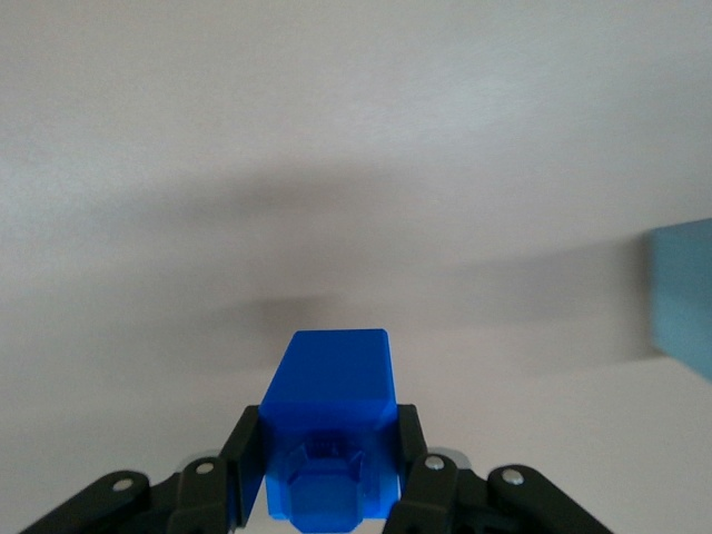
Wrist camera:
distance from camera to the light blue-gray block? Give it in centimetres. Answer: 27.4
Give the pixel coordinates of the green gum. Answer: Not found
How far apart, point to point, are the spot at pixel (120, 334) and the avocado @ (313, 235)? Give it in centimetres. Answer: Not in frame
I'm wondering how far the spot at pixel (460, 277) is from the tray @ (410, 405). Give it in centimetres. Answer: No tray visible
